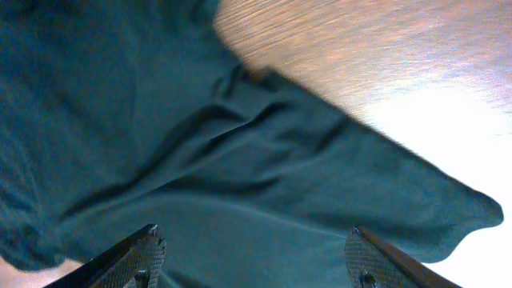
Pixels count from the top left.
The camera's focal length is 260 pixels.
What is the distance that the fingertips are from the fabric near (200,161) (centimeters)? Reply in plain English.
Straight-line range from the fingertips to the fabric near (200,161): 22.9 cm.

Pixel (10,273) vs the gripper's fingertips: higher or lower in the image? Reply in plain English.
Pixel (10,273) is lower in the image.

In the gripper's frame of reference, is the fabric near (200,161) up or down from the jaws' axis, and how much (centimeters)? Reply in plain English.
The TCP, moving up or down in the tool frame to center on the fabric near (200,161), needs to go 7.9 cm down.

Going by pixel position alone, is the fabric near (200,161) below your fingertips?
No.

